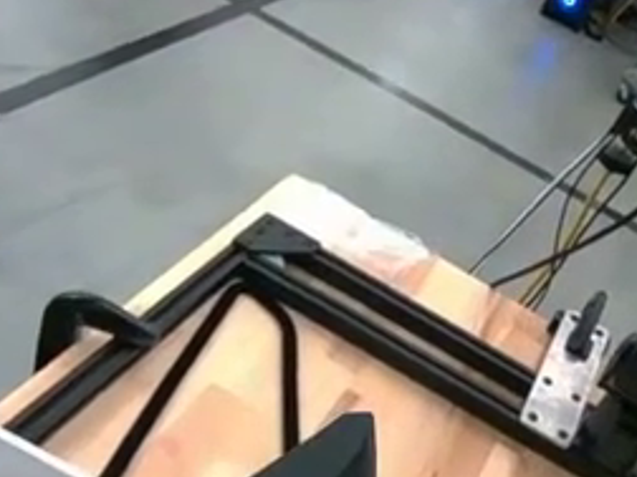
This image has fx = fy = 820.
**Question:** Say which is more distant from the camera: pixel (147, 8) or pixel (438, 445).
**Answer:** Pixel (147, 8).

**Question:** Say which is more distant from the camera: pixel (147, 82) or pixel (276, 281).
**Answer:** Pixel (147, 82).

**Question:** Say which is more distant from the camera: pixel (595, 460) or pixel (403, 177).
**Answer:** Pixel (403, 177).

